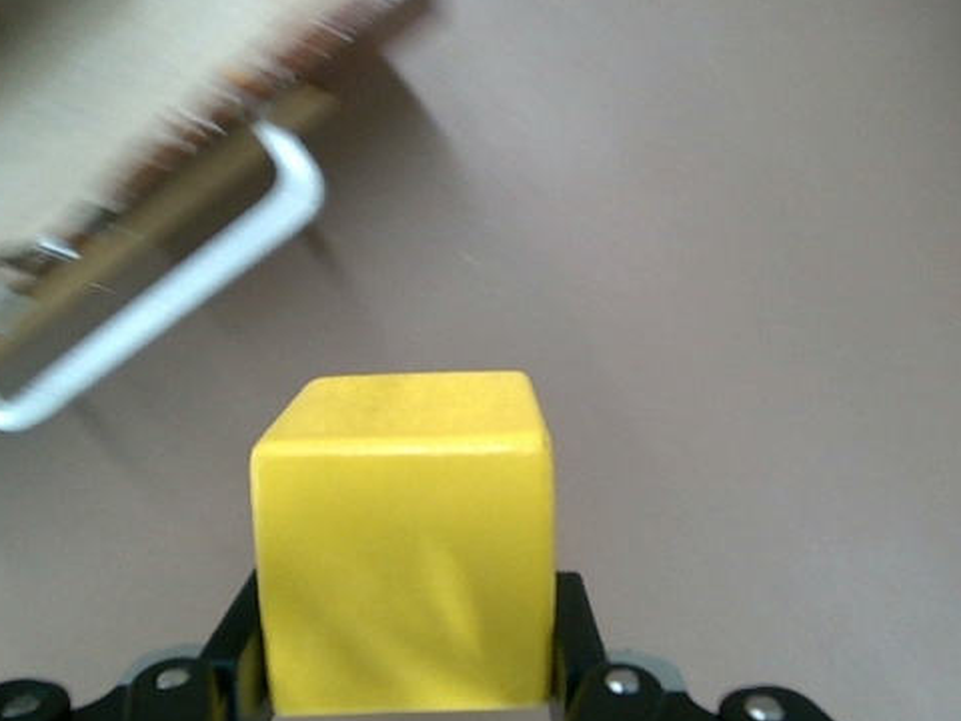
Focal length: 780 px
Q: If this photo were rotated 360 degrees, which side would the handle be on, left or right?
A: left
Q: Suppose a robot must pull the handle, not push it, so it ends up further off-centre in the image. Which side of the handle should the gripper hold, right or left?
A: left
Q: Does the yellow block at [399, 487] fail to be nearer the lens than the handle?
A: no
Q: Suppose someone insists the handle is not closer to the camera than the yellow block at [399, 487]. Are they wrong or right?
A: right
